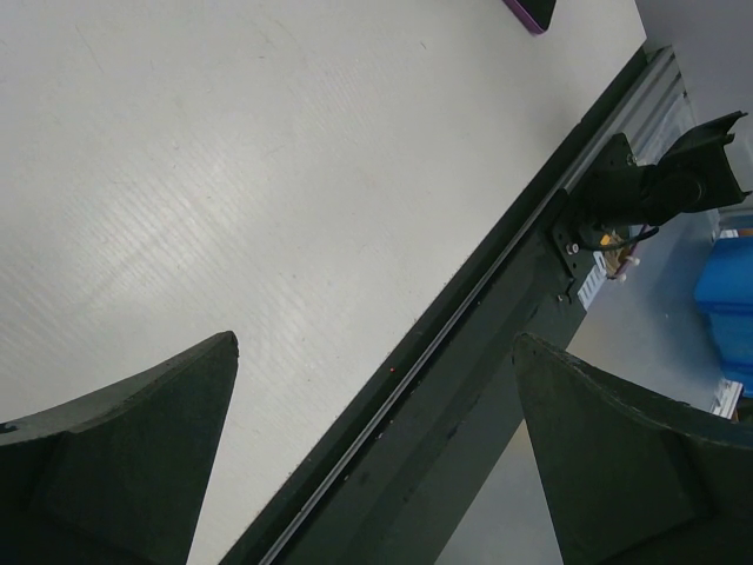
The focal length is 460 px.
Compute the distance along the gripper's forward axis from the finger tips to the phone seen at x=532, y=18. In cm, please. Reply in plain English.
Along where the gripper points, the separation between its tips and the phone seen at x=532, y=18 is 41.2 cm.
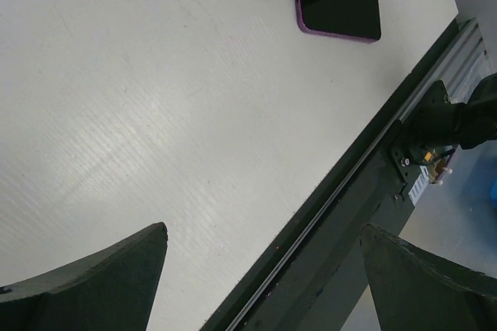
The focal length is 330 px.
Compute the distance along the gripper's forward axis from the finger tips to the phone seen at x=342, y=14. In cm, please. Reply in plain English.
Along where the gripper points, the separation between its tips and the phone seen at x=342, y=14 is 35.6 cm.
